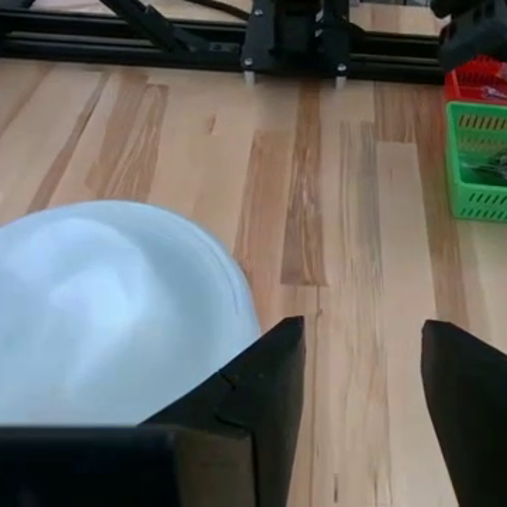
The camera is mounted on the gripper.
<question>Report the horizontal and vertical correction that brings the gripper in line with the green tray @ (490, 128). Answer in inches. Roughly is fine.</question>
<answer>right 6 and up 1</answer>
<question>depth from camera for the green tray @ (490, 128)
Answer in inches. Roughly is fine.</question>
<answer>18</answer>
